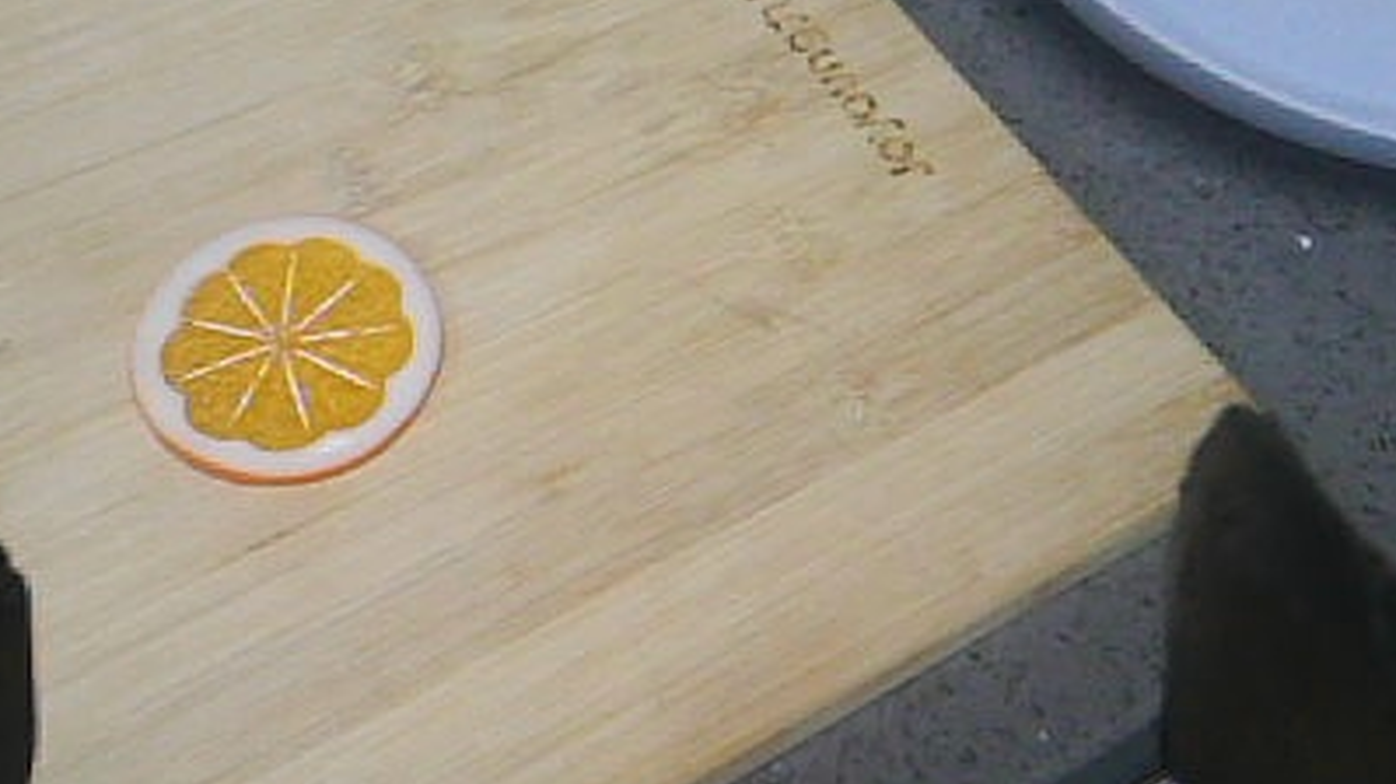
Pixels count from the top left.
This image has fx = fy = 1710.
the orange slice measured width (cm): 5.6
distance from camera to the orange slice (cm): 32.3
